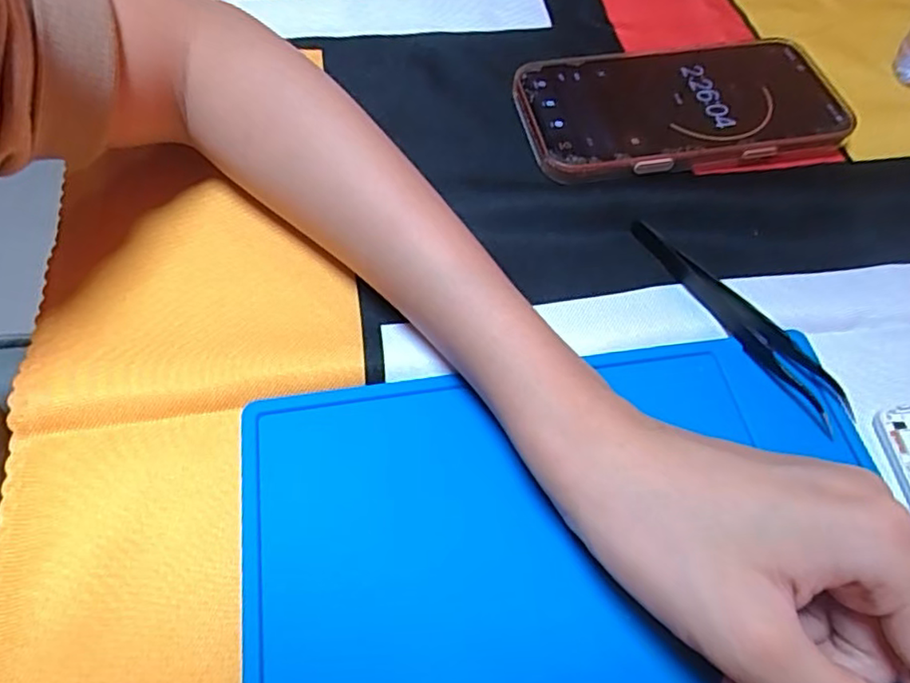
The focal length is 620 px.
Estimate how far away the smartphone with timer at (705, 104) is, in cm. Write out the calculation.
Opposite edges: (523, 128), (841, 99)
Real size across the line of sight ≈ 16.7 cm
Apparent size = √((841 − 523)² + (128 − 99)²) = 319 px
Depth = focal length × real size / apparent size = 620 × 16.7 / 319 = 32.5 cm
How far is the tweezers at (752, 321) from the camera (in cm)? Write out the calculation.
Opposite edges: (632, 223), (825, 410)
Real size across the line of sight ≈ 11.3 cm
Apparent size = √((825 − 632)² + (410 − 223)²) = 269 px
Depth = focal length × real size / apparent size = 620 × 11.3 / 269 = 26.0 cm
